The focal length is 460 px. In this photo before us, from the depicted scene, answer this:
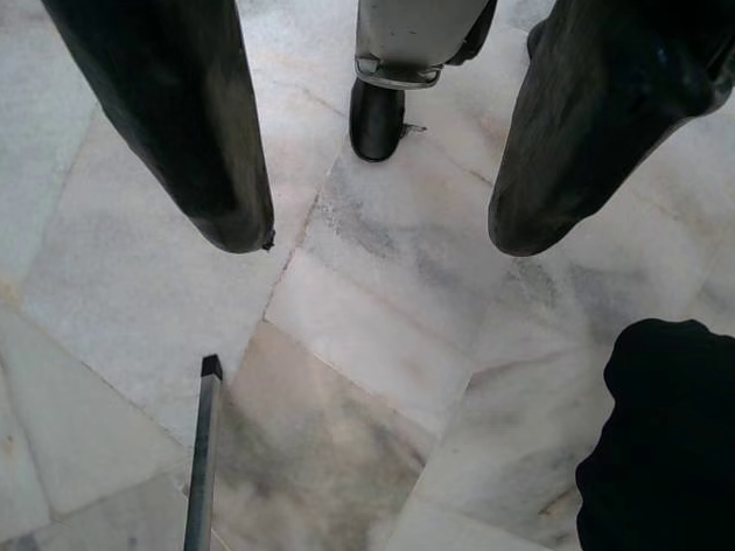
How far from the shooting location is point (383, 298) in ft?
2.126

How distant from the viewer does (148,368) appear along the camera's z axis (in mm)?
654

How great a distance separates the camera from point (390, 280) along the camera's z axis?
64.6 cm

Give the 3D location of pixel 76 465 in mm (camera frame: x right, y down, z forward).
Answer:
(-420, 274, 663)

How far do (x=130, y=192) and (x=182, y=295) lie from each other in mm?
159

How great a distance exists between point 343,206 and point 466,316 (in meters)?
0.229

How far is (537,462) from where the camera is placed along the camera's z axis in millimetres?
667

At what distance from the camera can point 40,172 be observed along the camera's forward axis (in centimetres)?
63.9

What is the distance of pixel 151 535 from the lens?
2.193 ft

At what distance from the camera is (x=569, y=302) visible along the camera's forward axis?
0.650m

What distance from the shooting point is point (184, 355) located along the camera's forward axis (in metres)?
0.652

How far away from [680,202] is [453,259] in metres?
0.325

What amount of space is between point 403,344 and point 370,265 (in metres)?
0.121

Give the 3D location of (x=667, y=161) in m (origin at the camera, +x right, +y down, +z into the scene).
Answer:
(0.412, -0.156, 0.635)

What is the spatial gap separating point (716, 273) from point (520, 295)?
279mm

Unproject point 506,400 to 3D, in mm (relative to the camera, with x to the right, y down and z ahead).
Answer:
(199, 180, 660)

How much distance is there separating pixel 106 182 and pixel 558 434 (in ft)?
2.388

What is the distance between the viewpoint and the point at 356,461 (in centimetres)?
66.5
